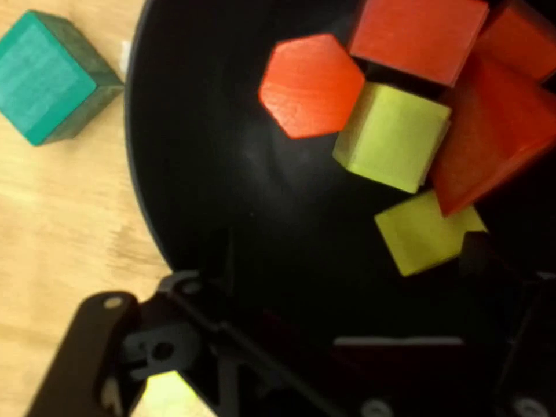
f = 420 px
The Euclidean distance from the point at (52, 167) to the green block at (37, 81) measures 2 in.
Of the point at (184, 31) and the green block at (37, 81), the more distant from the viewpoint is the green block at (37, 81).
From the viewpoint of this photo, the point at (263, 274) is 7 in away.
